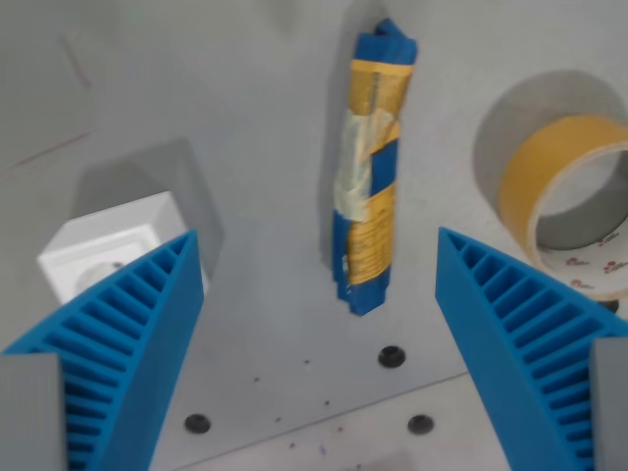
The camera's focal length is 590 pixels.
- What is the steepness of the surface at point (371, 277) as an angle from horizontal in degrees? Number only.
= 37
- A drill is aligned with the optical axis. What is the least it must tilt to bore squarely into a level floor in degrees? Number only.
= 24
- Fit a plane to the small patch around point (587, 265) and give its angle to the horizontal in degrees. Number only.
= 89
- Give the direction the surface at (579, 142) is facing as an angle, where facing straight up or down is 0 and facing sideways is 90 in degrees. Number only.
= 90
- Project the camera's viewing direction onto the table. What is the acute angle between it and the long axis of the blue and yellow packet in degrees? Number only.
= 3
